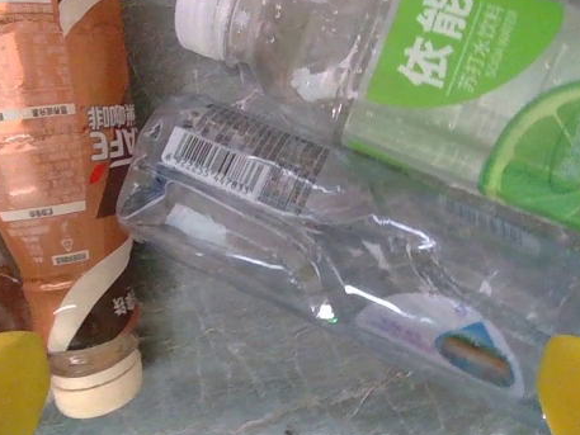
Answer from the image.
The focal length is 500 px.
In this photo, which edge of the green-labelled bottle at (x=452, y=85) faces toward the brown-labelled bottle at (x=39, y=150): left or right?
Left.
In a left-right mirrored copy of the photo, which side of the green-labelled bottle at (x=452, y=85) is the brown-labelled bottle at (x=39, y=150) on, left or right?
Right.
